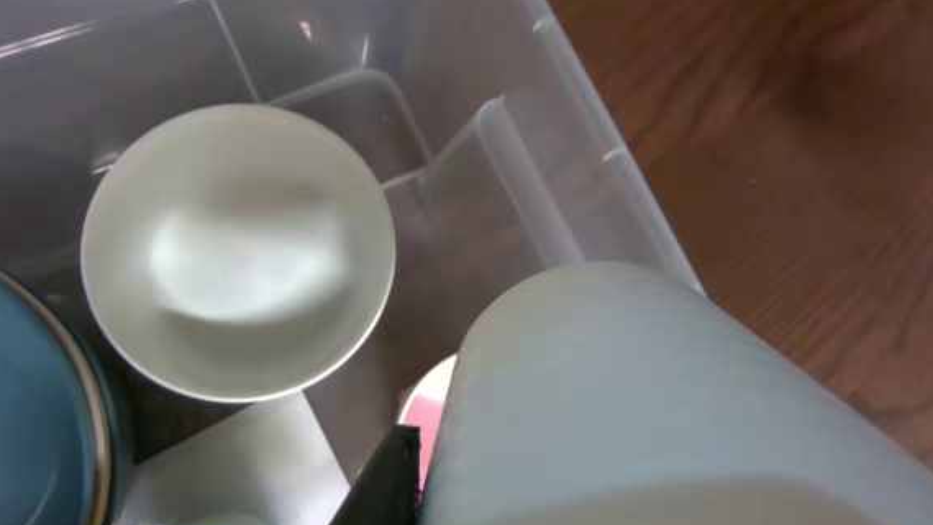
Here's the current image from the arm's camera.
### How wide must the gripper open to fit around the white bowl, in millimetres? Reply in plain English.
I'd estimate 118 millimeters.

